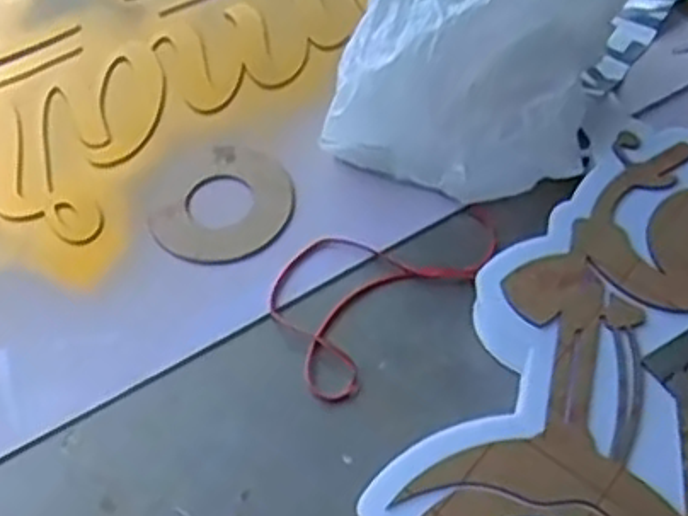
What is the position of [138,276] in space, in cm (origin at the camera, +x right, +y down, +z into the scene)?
(-21.3, 2.0, 99.9)

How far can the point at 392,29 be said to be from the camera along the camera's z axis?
1017mm

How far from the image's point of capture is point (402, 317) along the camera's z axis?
0.95m

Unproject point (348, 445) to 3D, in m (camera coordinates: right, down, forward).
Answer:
(0.005, 0.178, 0.893)

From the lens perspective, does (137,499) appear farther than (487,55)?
No

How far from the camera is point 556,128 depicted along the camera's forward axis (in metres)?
1.00

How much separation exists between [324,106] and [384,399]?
360mm

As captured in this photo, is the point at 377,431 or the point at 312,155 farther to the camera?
the point at 312,155

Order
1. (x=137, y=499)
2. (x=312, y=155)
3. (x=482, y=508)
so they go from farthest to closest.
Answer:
1. (x=312, y=155)
2. (x=137, y=499)
3. (x=482, y=508)

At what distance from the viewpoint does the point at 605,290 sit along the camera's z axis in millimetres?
904

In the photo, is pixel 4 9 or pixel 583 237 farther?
pixel 4 9

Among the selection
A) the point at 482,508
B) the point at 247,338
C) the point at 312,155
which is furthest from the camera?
the point at 312,155

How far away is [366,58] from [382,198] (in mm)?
151

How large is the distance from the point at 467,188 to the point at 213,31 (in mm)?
412

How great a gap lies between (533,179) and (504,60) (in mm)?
129

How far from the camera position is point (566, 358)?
2.818 ft

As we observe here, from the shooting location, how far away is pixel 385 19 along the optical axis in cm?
102.9

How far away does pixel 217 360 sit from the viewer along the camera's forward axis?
3.110ft

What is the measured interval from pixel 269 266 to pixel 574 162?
0.35 metres

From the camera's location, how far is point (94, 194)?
107.9cm

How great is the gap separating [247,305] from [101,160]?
0.898 feet

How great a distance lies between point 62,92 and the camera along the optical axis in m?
1.18

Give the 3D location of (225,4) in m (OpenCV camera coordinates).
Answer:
(-0.152, -0.327, 1.251)
